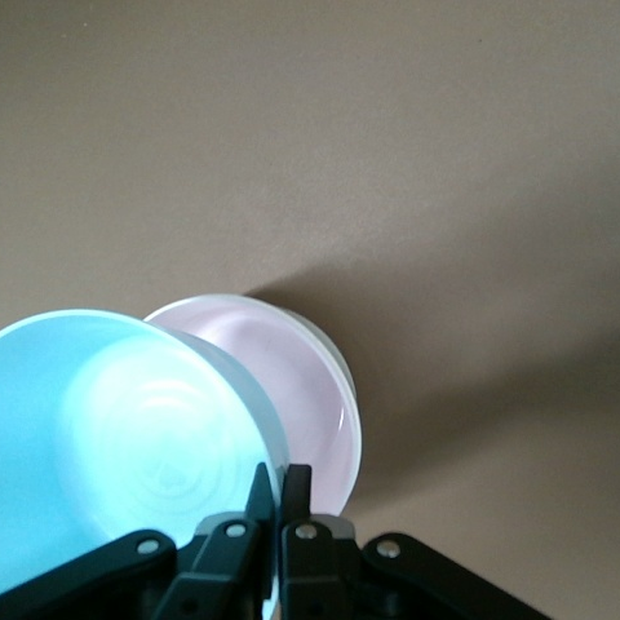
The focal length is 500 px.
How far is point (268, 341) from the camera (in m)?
0.249
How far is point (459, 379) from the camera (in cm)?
23.1
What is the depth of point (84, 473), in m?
0.190
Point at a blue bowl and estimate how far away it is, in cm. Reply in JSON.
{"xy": [98, 452], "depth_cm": 18.9}
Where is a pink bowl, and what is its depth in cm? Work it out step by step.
Position in the image: (292, 389)
Endpoints: (208, 294), (359, 467)
Apparent size = √((359 - 208)² + (467 - 294)²) = 230 px
Physical size ≈ 11.4 cm
Distance = focal length × physical size / apparent size = 500 × 11.4 / 230 = 24.8 cm
